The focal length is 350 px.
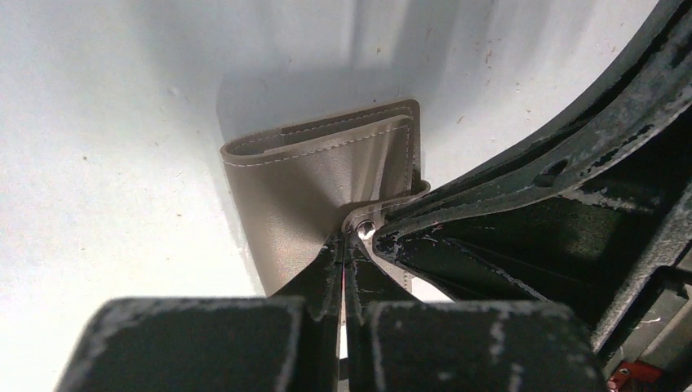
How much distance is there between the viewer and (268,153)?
0.391 ft

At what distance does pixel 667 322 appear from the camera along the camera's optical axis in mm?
78

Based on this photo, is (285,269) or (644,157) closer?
(644,157)

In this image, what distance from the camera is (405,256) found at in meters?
0.14

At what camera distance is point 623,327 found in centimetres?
8.5

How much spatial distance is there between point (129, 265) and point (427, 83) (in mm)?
142

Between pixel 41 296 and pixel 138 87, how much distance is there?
0.09 metres

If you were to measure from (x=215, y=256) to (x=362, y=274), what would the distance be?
3.29 inches

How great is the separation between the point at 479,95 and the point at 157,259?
6.11 inches

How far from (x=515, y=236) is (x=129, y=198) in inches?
5.24

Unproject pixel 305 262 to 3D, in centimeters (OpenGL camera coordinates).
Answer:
(-1.8, -2.8, -14.8)

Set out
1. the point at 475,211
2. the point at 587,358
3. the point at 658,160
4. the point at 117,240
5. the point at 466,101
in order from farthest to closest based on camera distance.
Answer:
1. the point at 466,101
2. the point at 117,240
3. the point at 475,211
4. the point at 658,160
5. the point at 587,358

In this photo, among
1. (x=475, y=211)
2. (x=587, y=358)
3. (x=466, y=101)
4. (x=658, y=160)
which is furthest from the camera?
(x=466, y=101)

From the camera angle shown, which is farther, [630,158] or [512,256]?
[512,256]

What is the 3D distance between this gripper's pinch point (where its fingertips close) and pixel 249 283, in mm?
54

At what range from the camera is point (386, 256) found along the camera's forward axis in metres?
0.14

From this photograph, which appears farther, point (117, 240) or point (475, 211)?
point (117, 240)

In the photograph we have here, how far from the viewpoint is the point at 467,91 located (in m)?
0.15

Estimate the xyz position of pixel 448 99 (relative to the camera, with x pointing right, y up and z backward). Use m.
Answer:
(0.043, 0.042, -0.152)

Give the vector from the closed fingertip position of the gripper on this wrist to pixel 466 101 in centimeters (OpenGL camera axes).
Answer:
(5.4, 6.1, -0.7)

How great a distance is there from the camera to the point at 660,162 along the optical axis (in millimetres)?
71

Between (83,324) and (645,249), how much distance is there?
19.7 cm

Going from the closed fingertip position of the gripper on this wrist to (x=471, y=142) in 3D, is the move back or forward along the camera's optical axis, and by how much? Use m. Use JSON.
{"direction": "forward", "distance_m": 0.020}

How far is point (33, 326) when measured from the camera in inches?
5.54

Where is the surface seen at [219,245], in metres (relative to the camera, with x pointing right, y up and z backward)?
(-0.055, -0.021, -0.151)

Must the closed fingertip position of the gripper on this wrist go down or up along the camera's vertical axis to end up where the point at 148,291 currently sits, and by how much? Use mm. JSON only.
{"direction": "down", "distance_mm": 22}

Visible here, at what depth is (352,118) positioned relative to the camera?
141 mm
